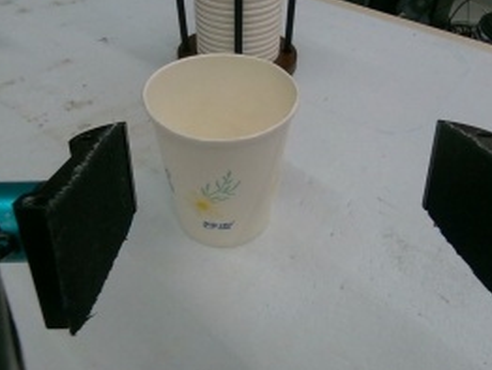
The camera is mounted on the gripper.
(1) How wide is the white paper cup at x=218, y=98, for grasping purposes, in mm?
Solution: Best guess: 57 mm.
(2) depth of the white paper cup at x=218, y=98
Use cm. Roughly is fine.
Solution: About 22 cm.
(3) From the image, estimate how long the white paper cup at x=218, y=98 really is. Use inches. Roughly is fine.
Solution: Somewhere around 4 in.
